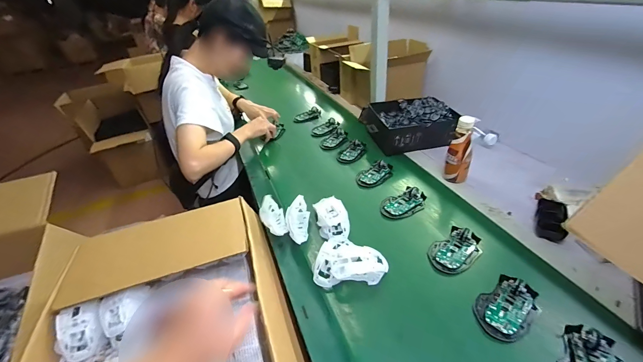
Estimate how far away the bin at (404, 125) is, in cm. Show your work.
Edges: (365, 127), (460, 116)
True size ≈ 31.4 cm
Apparent size = sqrt((460 - 365)^2 + (127 - 116)^2) = 96 px
Focal length ≈ 290 px
Depth = focal length * true size / apparent size = 290 * 31.4 / 96 = 94.9 cm
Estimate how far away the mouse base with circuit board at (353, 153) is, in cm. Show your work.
Edges: (340, 162), (362, 142)
True size ≈ 9.5 cm
Apparent size = sqrt((362 - 340)^2 + (162 - 142)^2) = 30 px
Depth = focal length * true size / apparent size = 290 * 9.5 / 30 = 91.8 cm
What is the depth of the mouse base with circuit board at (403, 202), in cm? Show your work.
Edges: (382, 215), (423, 192)
True size ≈ 11.1 cm
Apparent size = sqrt((423 - 382)^2 + (215 - 192)^2) = 47 px
Depth = focal length * true size / apparent size = 290 * 11.1 / 47 = 68.5 cm
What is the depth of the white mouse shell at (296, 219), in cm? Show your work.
Edges: (299, 194), (299, 244)
True size ≈ 10.9 cm
Apparent size = 244 - 194 = 50 px
Depth = focal length * true size / apparent size = 290 * 10.9 / 50 = 63.2 cm
